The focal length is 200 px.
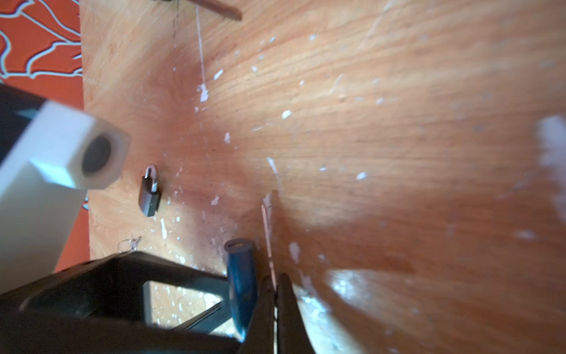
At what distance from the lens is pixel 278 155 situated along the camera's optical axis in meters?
0.107

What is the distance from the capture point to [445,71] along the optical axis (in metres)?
0.063

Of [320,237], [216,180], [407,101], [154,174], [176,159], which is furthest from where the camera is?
[154,174]

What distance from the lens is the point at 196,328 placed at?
0.118m

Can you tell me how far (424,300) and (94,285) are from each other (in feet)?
0.498

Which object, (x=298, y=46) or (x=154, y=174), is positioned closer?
(x=298, y=46)

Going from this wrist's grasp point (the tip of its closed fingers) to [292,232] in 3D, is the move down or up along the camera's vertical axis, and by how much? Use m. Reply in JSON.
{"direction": "up", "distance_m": 0.021}

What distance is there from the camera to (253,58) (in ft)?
0.383

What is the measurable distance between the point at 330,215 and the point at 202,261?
121 mm

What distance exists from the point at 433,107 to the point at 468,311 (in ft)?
0.200

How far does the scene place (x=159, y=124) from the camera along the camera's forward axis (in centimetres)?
20.8

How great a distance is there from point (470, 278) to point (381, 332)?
3.7 centimetres

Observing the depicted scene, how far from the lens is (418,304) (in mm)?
69

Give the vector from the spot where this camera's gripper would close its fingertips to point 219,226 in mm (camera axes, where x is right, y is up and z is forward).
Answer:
(-41, 13, 50)

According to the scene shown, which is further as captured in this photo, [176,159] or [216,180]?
[176,159]

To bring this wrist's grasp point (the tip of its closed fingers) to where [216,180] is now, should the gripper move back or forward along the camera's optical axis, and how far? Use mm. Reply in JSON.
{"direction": "forward", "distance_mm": 51}

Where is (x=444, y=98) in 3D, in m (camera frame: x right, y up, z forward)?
(0.054, 0.022, 0.063)

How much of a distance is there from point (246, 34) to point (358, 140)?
93 millimetres

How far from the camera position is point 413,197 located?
0.228 ft

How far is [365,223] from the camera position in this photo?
0.080 meters

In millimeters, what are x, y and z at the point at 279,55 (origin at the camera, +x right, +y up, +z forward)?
(1, 58, 105)

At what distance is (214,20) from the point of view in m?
0.140

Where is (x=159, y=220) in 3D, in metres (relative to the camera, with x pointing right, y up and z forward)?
(-0.127, -0.050, 0.215)

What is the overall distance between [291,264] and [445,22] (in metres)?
0.109

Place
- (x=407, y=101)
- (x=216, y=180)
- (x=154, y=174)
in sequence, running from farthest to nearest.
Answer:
(x=154, y=174) > (x=216, y=180) > (x=407, y=101)

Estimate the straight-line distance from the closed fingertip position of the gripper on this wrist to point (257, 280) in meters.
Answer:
0.030

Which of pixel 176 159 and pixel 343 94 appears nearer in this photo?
pixel 343 94
